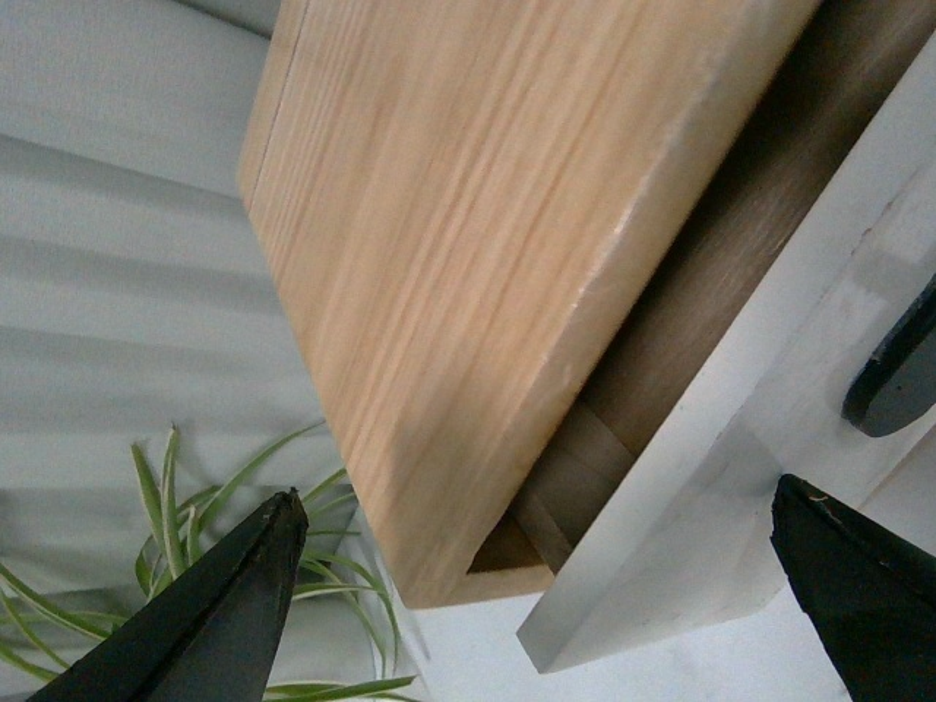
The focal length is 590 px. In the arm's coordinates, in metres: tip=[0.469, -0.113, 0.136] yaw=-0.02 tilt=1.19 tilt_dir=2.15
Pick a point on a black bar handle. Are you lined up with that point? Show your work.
Black bar handle: at (895, 373)
Spot straight below the gripper: (519, 481)
Gap right in the picture ≈ 0.048 m
Gap up in the picture ≈ 0.016 m
Picture right, in the arm's axes = (cos(yaw), sin(yaw)) = (cos(-0.02), sin(-0.02)) = (1.000, -0.020)
Picture up, in the arm's axes = (-sin(yaw), cos(yaw)) = (0.020, 1.000)
Move = gap right * picture right + gap up * picture up = 0.048 * (1.000, -0.020) + 0.016 * (0.020, 1.000) = (0.048, 0.015) m
Goal = tip + move = (0.469, -0.113) + (0.048, 0.015) = (0.517, -0.098) m
Length of the move = sqrt(0.048^2 + 0.015^2) = 0.050 m
Lined up (within 0.02 m)? 0.050 >= 0.02, so no
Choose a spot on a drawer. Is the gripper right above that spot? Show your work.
Drawer: at (702, 484)
Spot straight below the gripper: (519, 481)
Gap right in the picture ≈ 0.027 m
Gap up in the picture ≈ -0.001 m
Picture right, in the arm's axes = (cos(yaw), sin(yaw)) = (cos(-0.02), sin(-0.02)) = (1.000, -0.020)
Picture up, in the arm's axes = (-sin(yaw), cos(yaw)) = (0.020, 1.000)
Move = gap right * picture right + gap up * picture up = 0.027 * (1.000, -0.020) + (-0.001) * (0.020, 1.000) = (0.027, -0.002) m
Goal = tip + move = (0.469, -0.113) + (0.027, -0.002) = (0.496, -0.115) m
Length of the move = sqrt(0.027^2 + (-0.002)^2) = 0.027 m
Lined up (within 0.02 m)? 0.027 >= 0.02, so no
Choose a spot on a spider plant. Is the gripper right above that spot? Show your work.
Spider plant: at (192, 512)
Spot straight below the gripper: (519, 481)
Gap right in the picture ≈ -0.433 m
Gap up in the picture ≈ 0.024 m (as if seen from straight overhead; perspective puts the point's pixel below the landing spot)
Picture right, in the arm's axes = (cos(yaw), sin(yaw)) = (cos(-0.02), sin(-0.02)) = (1.000, -0.020)
Picture up, in the arm's axes = (-sin(yaw), cos(yaw)) = (0.020, 1.000)
Move = gap right * picture right + gap up * picture up = -0.433 * (1.000, -0.020) + 0.024 * (0.020, 1.000) = (-0.433, 0.033) m
Goal = tip + move = (0.469, -0.113) + (-0.433, 0.033) = (0.036, -0.080) m
Length of the move = sqrt((-0.433)^2 + 0.033^2) = 0.434 m
Lined up (within 0.02 m)? 0.434 >= 0.02, so no
